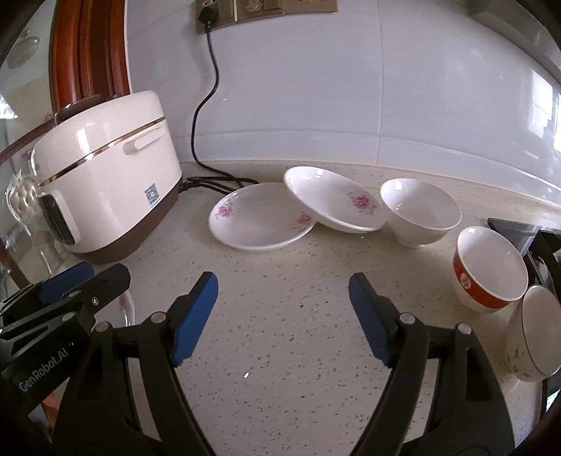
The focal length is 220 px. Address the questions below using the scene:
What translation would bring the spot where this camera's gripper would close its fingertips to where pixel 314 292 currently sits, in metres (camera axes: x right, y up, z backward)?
(0.033, -0.034, -0.089)

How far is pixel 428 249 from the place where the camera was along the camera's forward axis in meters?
0.25

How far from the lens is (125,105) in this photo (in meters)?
0.20

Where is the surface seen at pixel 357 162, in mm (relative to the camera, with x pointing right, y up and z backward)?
(144, 119, -385)

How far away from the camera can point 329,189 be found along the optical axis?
13.92 inches

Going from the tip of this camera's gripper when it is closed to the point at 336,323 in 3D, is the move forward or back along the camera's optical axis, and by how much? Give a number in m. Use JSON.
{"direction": "forward", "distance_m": 0.057}

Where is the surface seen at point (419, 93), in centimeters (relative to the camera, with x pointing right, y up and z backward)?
(24.5, 23.5, -27.6)

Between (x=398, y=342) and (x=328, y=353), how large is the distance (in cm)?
12.2

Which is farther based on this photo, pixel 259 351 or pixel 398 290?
pixel 398 290

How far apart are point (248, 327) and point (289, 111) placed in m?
0.35

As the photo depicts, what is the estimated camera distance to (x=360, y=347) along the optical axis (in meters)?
0.16

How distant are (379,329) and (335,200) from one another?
0.29 m

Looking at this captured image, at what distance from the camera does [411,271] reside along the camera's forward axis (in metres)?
0.22

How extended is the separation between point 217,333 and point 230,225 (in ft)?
0.55

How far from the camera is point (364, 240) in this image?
27.4 centimetres

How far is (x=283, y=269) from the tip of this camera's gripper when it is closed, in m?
0.12

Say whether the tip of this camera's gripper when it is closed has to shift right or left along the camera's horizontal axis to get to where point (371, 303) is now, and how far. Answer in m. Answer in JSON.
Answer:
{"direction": "right", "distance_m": 0.036}

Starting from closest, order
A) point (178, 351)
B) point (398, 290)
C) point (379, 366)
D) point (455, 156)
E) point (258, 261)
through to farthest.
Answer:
point (178, 351) < point (379, 366) < point (398, 290) < point (258, 261) < point (455, 156)

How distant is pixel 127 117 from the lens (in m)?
0.21

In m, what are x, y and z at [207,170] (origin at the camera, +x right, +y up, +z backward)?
(-0.165, 0.119, -0.444)

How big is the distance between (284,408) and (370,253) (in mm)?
201

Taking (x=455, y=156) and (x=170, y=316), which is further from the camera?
(x=455, y=156)

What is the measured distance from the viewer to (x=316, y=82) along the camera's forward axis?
31.4 centimetres

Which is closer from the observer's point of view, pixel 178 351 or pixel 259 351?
pixel 178 351

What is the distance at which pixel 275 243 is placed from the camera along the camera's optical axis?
0.26 m

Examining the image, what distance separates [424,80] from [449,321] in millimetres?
381

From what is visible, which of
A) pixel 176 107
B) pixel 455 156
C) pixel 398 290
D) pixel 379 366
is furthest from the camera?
pixel 176 107
